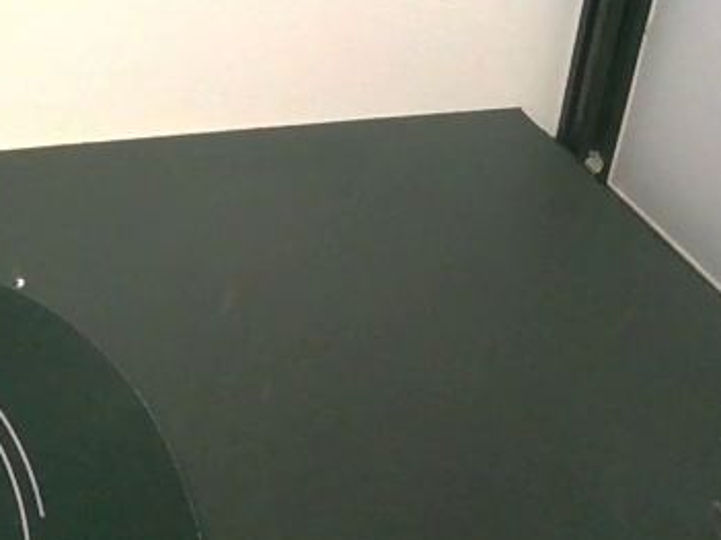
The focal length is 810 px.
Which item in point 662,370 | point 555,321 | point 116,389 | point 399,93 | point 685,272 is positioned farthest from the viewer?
point 399,93

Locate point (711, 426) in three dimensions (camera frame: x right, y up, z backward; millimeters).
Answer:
(130, -58, -308)

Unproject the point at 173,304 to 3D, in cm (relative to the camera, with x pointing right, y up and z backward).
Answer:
(-8.2, -1.5, -34.8)

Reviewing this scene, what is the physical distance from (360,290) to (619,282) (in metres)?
0.122

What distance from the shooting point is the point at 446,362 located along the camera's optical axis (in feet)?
1.076

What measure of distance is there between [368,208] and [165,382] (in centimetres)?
16.2

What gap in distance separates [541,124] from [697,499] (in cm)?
33.1

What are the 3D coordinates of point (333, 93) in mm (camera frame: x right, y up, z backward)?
(-17, 111, -506)

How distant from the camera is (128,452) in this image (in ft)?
0.905

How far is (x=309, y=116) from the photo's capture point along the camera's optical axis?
0.510 metres

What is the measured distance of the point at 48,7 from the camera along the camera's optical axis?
1.409ft

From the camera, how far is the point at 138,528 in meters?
0.250

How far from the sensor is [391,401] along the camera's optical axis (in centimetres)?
30.7

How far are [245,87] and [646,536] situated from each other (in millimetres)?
339

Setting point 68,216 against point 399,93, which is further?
point 399,93

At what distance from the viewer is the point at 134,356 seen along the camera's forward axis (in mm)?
319

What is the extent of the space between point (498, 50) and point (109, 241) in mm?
276

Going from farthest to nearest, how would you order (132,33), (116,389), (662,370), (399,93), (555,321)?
(399,93), (132,33), (555,321), (662,370), (116,389)

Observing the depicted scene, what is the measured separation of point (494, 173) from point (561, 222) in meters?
0.058

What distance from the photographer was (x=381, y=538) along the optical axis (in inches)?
10.06

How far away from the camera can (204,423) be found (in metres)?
0.291

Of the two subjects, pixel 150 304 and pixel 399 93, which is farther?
pixel 399 93

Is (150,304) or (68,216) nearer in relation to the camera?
(150,304)
